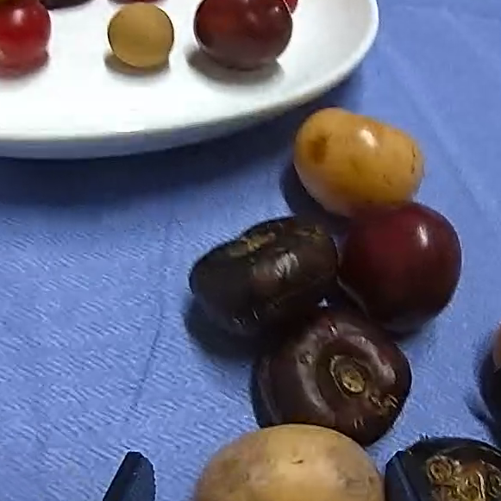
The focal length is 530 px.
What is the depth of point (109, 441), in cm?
13.7
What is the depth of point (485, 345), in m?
0.18
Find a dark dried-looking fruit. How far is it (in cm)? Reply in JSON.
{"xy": [337, 374], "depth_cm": 14.0}
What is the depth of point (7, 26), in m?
0.16
